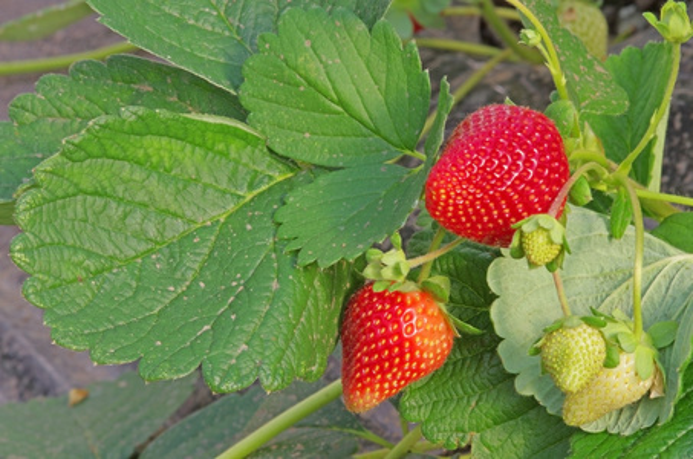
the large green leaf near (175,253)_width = 6.8 centimeters
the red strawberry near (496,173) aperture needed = 3.6 centimeters
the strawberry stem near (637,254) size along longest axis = 4.0 centimeters
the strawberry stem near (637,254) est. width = 0.2 centimeters
